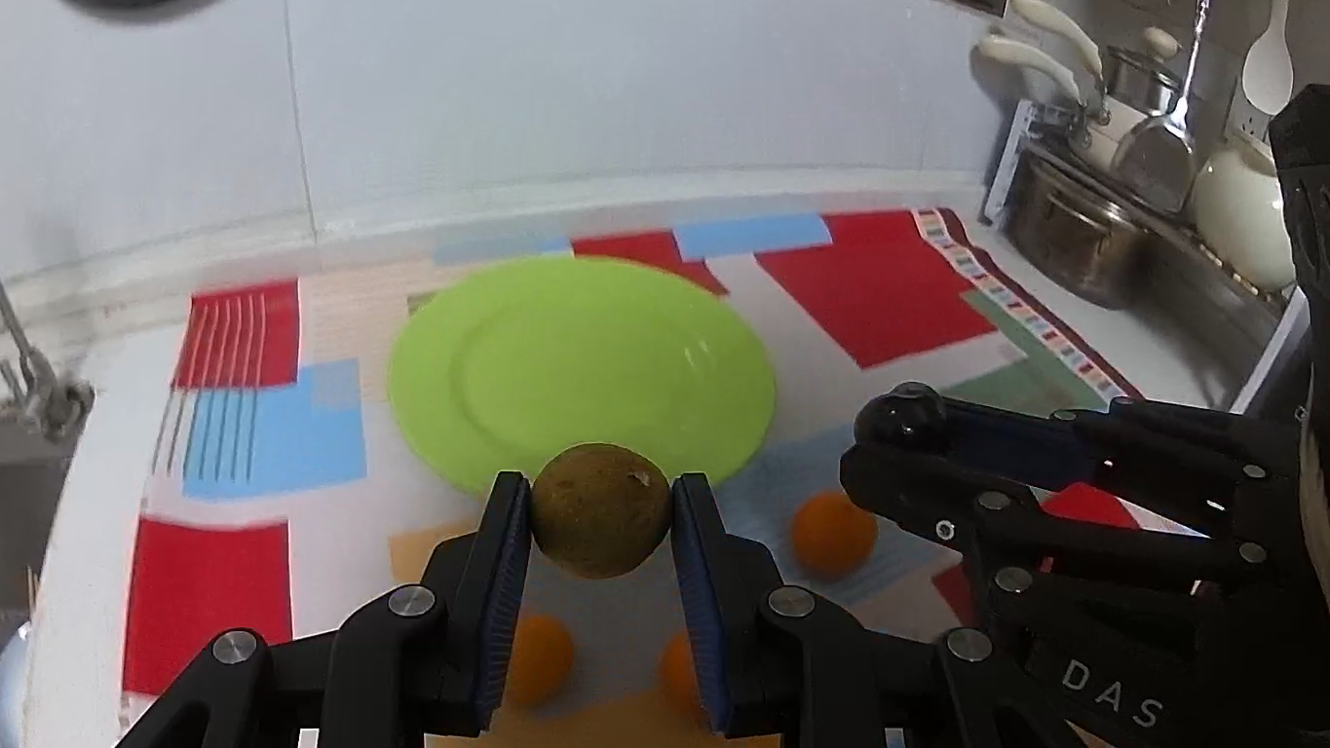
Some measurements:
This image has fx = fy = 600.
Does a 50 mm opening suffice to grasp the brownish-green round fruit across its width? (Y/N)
Y.

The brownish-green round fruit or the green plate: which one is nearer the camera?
The brownish-green round fruit.

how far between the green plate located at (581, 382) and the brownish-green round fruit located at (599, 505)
243 mm.

